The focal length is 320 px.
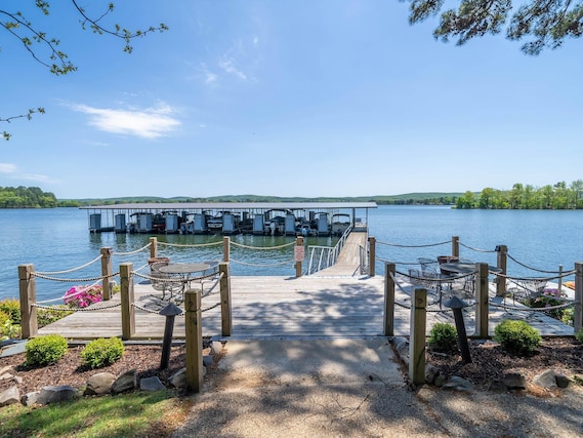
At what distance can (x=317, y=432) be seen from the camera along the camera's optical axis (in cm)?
254

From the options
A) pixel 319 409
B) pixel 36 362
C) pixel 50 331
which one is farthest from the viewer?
pixel 50 331

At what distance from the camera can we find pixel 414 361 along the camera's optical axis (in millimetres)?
3256

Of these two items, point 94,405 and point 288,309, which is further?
point 288,309

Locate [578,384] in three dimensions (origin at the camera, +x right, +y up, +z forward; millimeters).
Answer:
(2953, -1700, 3160)

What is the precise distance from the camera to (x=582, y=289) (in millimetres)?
4507

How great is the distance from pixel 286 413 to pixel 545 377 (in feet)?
8.86

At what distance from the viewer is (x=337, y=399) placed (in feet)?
9.87

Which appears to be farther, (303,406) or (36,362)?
(36,362)

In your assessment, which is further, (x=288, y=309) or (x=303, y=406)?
(x=288, y=309)

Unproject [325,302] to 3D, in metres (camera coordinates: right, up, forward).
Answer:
(0.66, -1.61, 6.17)

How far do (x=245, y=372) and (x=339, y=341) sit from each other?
1387mm

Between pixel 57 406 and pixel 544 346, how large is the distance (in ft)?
18.6

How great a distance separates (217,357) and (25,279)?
3118 mm

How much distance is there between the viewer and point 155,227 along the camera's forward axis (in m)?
40.4

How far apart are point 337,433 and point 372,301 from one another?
389cm

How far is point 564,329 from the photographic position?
465 centimetres

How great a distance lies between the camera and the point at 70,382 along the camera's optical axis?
3.61 meters

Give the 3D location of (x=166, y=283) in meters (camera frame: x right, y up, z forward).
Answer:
(-2.46, -1.28, 6.47)

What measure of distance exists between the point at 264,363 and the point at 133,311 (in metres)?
2.19

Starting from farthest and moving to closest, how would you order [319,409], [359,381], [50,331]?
[50,331]
[359,381]
[319,409]

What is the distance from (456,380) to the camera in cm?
321

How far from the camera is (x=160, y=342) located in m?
4.52
